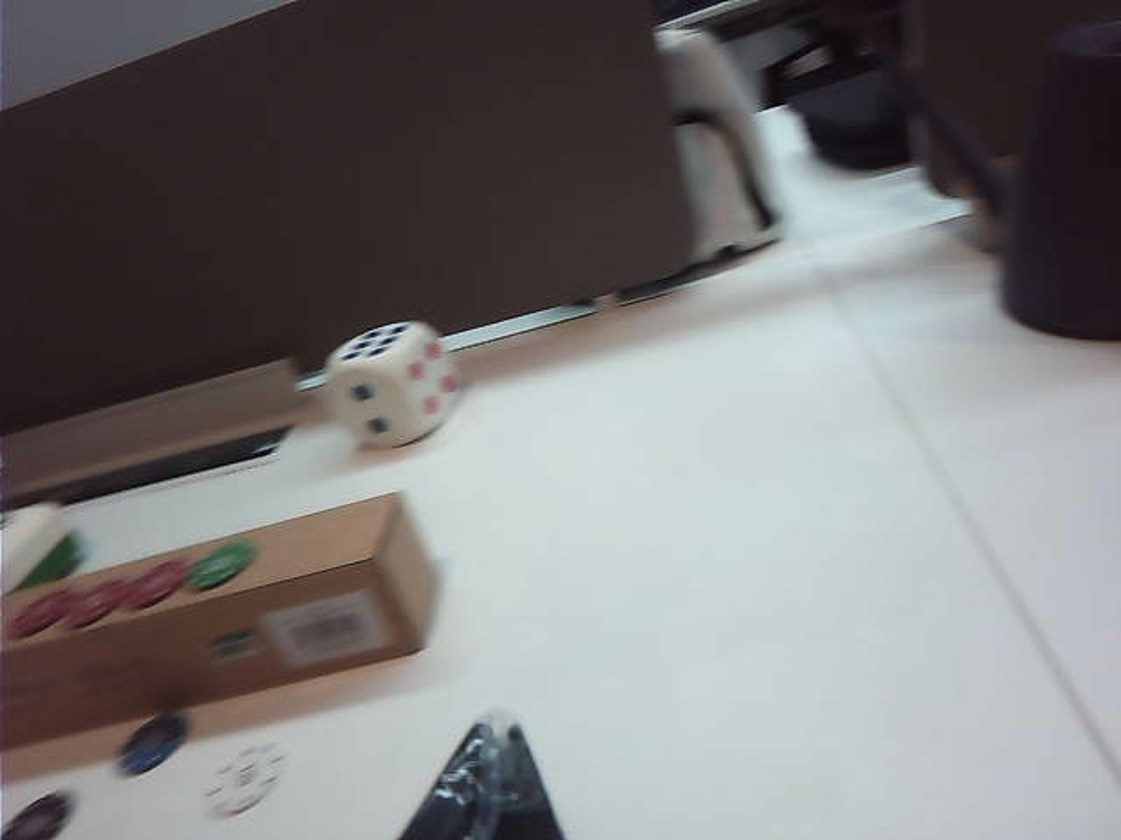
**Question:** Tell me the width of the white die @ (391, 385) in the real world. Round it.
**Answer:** roughly 4 inches

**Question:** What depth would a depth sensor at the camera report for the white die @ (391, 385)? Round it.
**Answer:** Approximately 25 inches.

